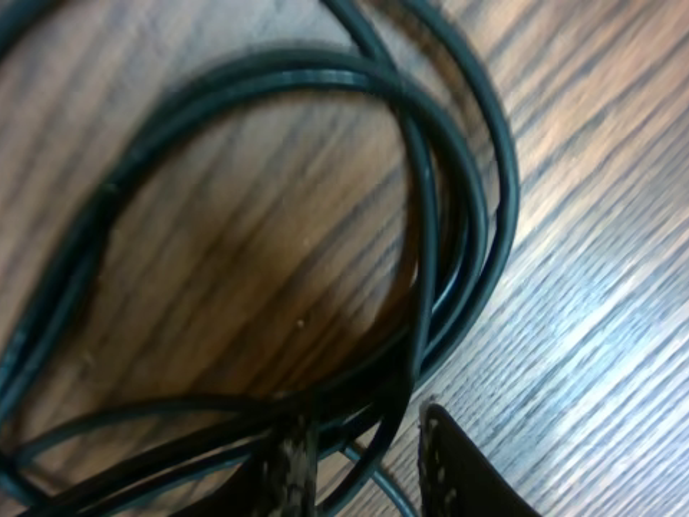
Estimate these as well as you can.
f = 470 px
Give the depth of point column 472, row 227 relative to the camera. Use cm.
9.8 cm
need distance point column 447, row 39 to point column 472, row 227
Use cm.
3.8 cm
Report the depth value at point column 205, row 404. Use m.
0.108 m
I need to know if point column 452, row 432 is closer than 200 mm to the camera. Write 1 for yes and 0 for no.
1
